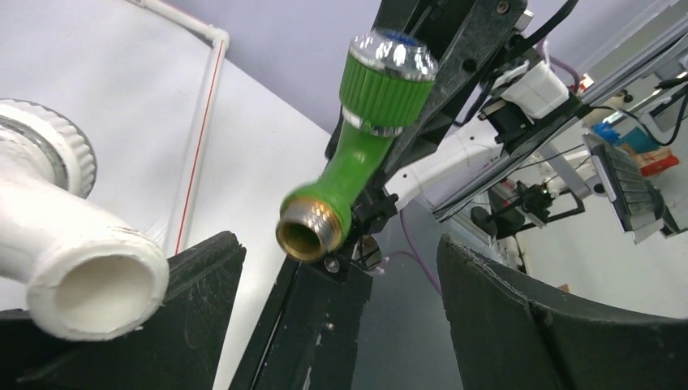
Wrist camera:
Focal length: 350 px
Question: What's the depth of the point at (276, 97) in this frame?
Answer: 79.8 centimeters

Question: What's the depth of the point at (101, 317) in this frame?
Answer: 6.0 centimeters

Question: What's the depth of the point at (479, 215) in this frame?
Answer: 109.6 centimeters

